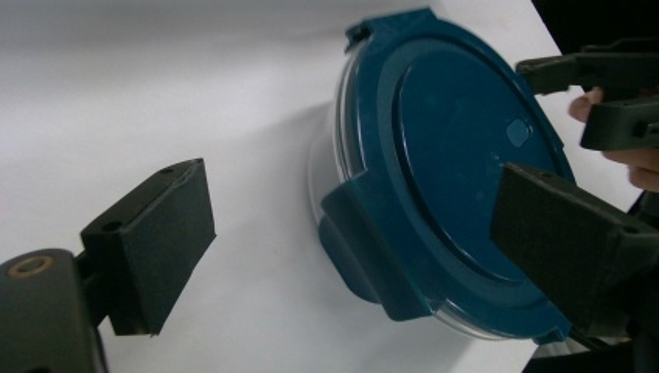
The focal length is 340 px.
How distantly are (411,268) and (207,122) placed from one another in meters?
0.114

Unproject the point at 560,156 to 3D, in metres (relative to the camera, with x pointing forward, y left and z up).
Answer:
(0.181, -0.124, 0.017)

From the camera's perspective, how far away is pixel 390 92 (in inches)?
5.42

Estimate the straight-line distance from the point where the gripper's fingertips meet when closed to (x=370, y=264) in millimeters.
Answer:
40

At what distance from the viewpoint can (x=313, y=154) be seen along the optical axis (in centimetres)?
18.6

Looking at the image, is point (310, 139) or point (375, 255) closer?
point (375, 255)

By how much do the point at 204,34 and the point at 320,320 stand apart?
6.19 inches

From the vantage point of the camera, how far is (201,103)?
0.164 m

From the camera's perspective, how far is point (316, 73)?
209 millimetres

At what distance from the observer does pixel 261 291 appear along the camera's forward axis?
5.87 inches

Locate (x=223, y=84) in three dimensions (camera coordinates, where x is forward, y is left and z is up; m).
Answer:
(0.173, 0.055, 0.053)

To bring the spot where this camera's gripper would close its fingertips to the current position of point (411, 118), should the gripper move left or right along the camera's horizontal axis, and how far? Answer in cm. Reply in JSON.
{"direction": "right", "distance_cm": 2.8}

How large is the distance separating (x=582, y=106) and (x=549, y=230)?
0.207 metres

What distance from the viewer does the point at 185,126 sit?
0.156 metres

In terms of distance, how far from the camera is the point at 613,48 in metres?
0.223

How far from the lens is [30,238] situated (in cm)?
11.5

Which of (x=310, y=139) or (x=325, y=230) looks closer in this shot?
(x=325, y=230)

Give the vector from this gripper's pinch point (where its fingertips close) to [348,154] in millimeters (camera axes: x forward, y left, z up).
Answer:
(18, -2, 7)

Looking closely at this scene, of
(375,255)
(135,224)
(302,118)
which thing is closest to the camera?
(135,224)

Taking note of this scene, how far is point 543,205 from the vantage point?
8.2cm

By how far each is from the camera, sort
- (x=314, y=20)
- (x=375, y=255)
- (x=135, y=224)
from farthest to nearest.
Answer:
(x=314, y=20) > (x=375, y=255) > (x=135, y=224)

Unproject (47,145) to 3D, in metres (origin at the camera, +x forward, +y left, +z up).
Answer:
(0.126, 0.106, 0.016)

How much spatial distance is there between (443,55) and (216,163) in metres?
0.118

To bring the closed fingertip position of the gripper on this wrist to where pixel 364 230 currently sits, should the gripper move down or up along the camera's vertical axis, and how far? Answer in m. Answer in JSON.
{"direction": "down", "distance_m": 0.021}

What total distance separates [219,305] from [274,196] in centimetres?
5.6

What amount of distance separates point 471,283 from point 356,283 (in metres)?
0.056
